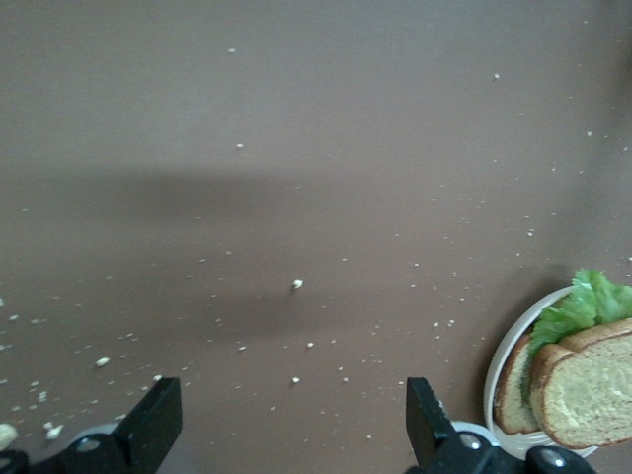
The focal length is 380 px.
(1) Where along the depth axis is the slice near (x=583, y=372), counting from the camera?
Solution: Roughly 0.317 meters.
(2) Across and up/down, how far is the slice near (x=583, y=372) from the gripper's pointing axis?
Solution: Move 0.231 meters right and 0.061 meters down.
